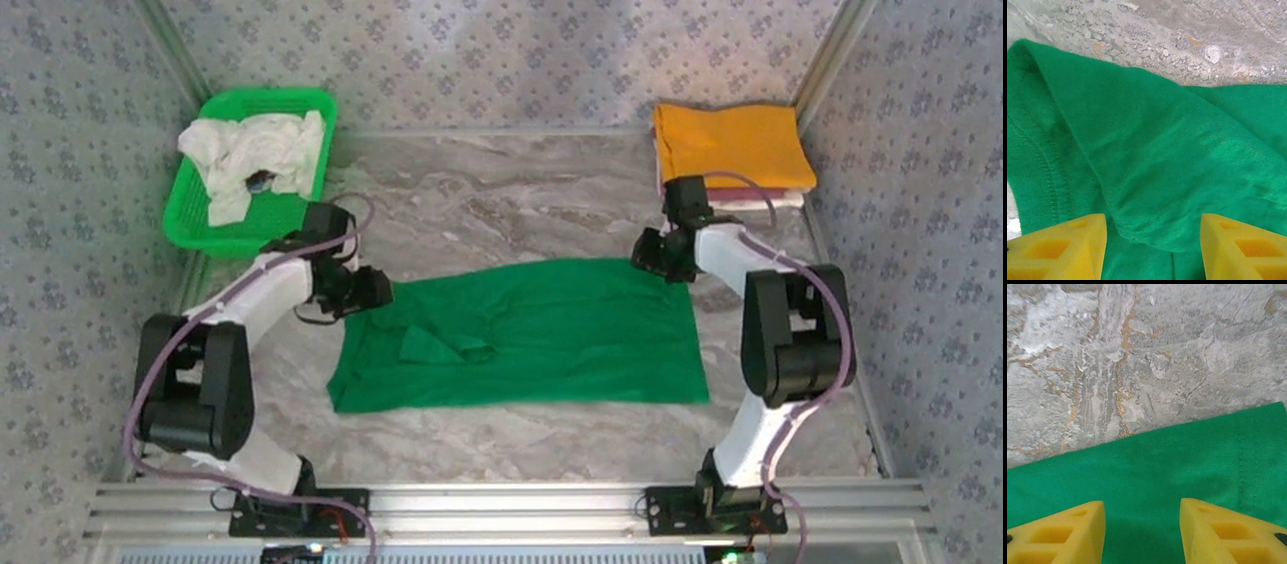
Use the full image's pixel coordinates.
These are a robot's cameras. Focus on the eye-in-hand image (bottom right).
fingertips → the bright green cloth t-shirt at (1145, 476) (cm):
2.7
